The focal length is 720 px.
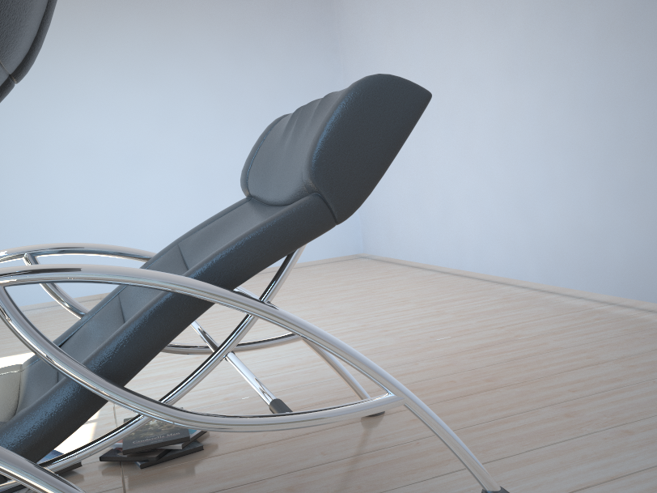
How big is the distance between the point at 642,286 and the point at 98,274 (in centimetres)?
267

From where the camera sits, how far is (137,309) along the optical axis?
1.73 metres

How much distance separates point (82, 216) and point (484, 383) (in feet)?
14.1

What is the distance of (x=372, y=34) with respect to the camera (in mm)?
5701

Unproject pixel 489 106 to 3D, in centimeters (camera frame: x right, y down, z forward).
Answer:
(95, -83, 421)

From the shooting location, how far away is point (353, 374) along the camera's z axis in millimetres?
2754

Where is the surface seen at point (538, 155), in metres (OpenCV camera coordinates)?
(1.13, -0.49, 3.82)

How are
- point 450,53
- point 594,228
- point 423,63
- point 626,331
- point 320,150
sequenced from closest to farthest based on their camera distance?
point 320,150 < point 626,331 < point 594,228 < point 450,53 < point 423,63

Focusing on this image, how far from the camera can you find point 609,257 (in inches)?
133

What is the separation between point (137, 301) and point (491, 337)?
1.75 meters

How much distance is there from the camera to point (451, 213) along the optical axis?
4853 millimetres

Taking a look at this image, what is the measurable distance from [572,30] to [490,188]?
115 cm

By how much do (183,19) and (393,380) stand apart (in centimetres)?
522

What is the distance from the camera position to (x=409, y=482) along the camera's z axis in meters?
1.73

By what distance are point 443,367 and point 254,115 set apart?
4035mm

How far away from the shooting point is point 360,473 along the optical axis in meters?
1.83

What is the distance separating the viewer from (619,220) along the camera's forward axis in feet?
10.8

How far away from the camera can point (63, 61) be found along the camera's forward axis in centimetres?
575

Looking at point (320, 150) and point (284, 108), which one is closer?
point (320, 150)

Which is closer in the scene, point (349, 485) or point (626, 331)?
point (349, 485)

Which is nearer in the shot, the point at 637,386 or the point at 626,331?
the point at 637,386

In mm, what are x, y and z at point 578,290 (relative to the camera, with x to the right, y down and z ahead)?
(1292, 225, 3644)

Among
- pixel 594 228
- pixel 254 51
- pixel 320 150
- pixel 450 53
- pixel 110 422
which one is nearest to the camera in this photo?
pixel 320 150
